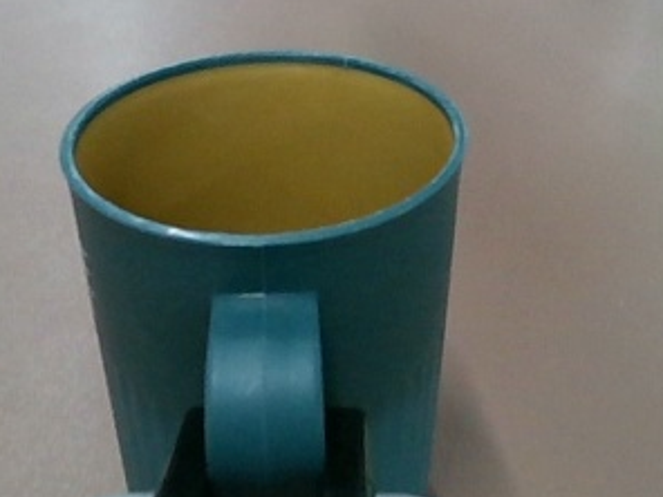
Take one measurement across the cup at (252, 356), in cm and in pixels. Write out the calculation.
True size ≈ 6.7 cm
Edges: (107, 386), (445, 317)
Size in the image = √((445 - 107)² + (386 - 317)²) = 345 px
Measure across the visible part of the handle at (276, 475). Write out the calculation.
True size ≈ 1.6 cm
Edges: (211, 475), (321, 475)
Size in the image = 321 - 211 = 110 px
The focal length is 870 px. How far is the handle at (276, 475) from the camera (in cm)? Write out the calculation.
Depth = focal length · true size / size in the image = 870 · 1.6 / 110 = 12.7 cm
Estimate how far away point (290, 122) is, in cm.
20.4
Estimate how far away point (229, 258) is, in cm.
13.8
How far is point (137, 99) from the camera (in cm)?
18.2
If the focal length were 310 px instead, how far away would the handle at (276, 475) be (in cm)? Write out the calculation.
Depth = focal length · true size / size in the image = 310 · 1.6 / 110 = 4.5 cm
